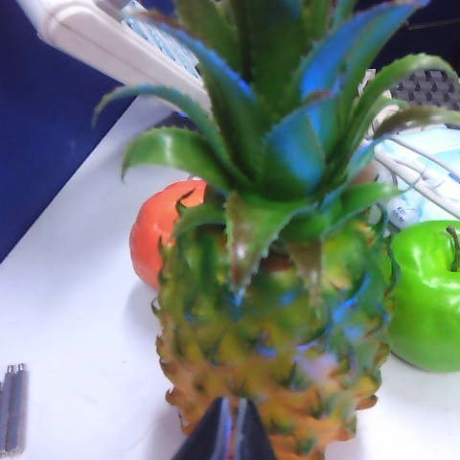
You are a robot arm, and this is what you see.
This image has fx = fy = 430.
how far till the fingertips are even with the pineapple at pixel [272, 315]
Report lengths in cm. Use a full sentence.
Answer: Along the gripper's pointing direction, the pineapple at pixel [272, 315] lies ahead of the fingertips by 3.7 cm.
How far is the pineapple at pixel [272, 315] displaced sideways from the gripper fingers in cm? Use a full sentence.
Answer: The side offset from the fingertips to the pineapple at pixel [272, 315] works out to 0.8 cm to the right.
